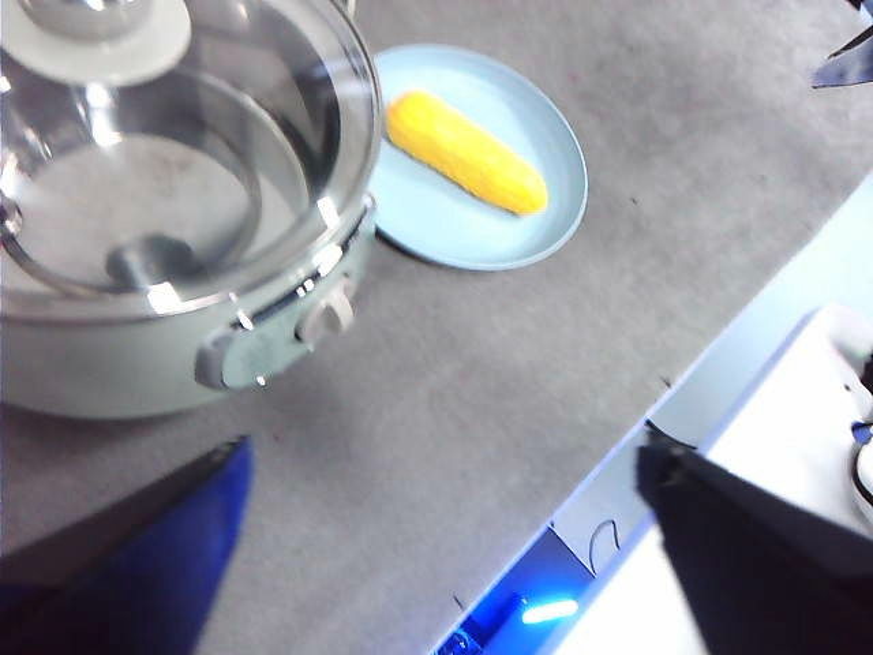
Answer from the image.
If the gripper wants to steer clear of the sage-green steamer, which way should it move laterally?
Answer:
right
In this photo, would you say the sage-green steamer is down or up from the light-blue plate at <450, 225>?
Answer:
down
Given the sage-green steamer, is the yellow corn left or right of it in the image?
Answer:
right
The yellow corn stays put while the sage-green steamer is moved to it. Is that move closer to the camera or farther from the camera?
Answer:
farther
